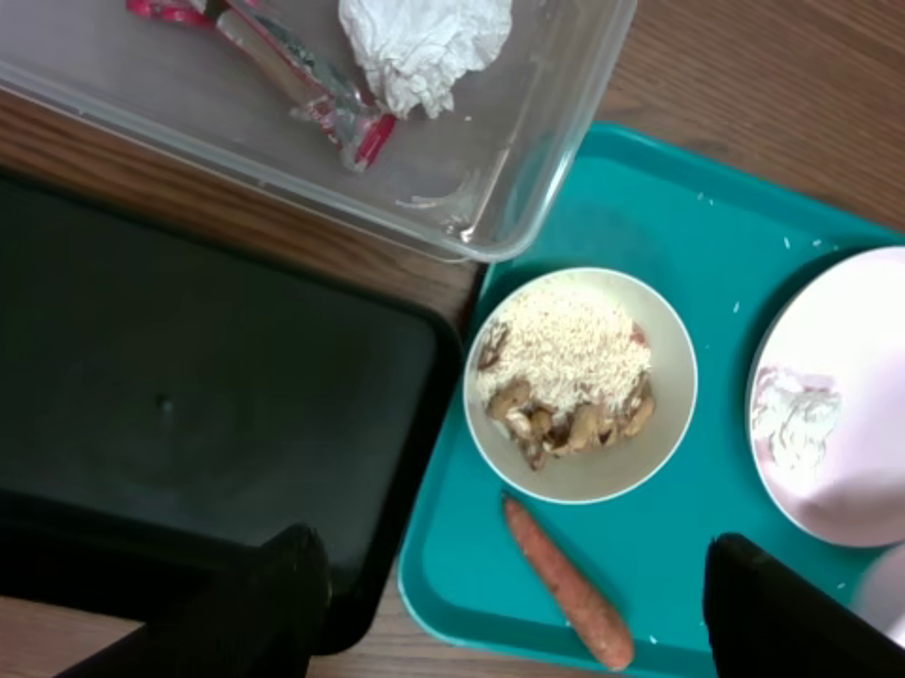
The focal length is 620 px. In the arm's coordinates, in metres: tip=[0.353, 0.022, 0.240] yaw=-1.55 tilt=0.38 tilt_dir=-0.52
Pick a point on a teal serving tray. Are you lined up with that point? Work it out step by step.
Teal serving tray: pixel (664, 217)
Going straight down, the gripper lands at: (428, 345)
Gap right in the picture ≈ 0.133 m
Gap up in the picture ≈ 0.070 m
Picture right, in the arm's axes = (cos(yaw), sin(yaw)) = (cos(-1.55), sin(-1.55)) = (0.021, -1.000)
Picture up, in the arm's axes = (-sin(yaw), cos(yaw)) = (1.000, 0.021)
Move = gap right · picture right + gap up · picture up = 0.133 · (0.021, -1.000) + 0.070 · (1.000, 0.021) = (0.073, -0.132) m
New position = tip + move = (0.353, 0.022) + (0.073, -0.132) = (0.426, -0.110) m
Distance to move = √(0.073² + (-0.132)²) = 0.151 m
Lined up (within 0.02 m)? 0.151 ≥ 0.02, so no
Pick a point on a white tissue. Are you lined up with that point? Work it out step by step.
White tissue: pixel (423, 40)
Going straight down, the gripper lands at: (428, 345)
Gap right in the picture ≈ -0.003 m
Gap up in the picture ≈ 0.145 m
Picture right, in the arm's axes = (cos(yaw), sin(yaw)) = (cos(-1.55), sin(-1.55)) = (0.021, -1.000)
Picture up, in the arm's axes = (-sin(yaw), cos(yaw)) = (1.000, 0.021)
Move = gap right · picture right + gap up · picture up = -0.003 · (0.021, -1.000) + 0.145 · (1.000, 0.021) = (0.145, 0.006) m
New position = tip + move = (0.353, 0.022) + (0.145, 0.006) = (0.498, 0.028) m
Distance to move = √(0.145² + 0.006²) = 0.145 m
Lined up (within 0.02 m)? 0.145 ≥ 0.02, so no
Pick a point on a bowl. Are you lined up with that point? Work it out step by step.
Bowl: pixel (890, 332)
Going straight down, the gripper lands at: (428, 345)
Gap right in the picture ≈ 0.287 m
Gap up in the picture ≈ 0.004 m
Picture right, in the arm's axes = (cos(yaw), sin(yaw)) = (cos(-1.55), sin(-1.55)) = (0.021, -1.000)
Picture up, in the arm's axes = (-sin(yaw), cos(yaw)) = (1.000, 0.021)
Move = gap right · picture right + gap up · picture up = 0.287 · (0.021, -1.000) + 0.004 · (1.000, 0.021) = (0.010, -0.287) m
New position = tip + move = (0.353, 0.022) + (0.010, -0.287) = (0.363, -0.265) m
Distance to move = √(0.010² + (-0.287)²) = 0.287 m
Lined up (within 0.02 m)? 0.287 ≥ 0.02, so no
